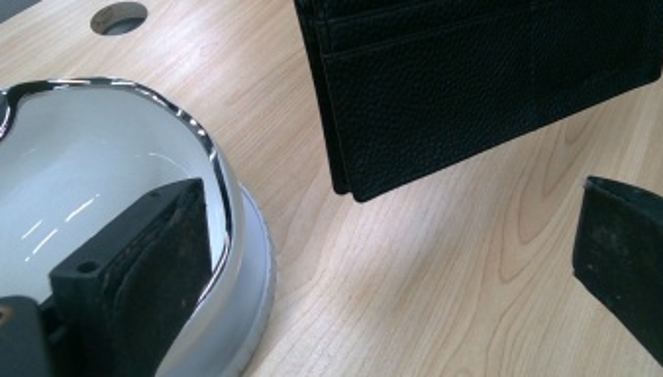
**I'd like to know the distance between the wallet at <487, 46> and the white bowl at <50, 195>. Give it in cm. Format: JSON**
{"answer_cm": 20.1}

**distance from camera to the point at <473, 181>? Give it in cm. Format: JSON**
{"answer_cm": 27.1}

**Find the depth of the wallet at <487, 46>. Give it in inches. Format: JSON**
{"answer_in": 6.0}

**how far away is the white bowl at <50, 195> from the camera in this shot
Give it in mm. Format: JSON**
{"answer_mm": 200}

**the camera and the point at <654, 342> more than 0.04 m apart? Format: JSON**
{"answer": true}

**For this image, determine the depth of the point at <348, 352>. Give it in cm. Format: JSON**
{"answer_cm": 21.9}

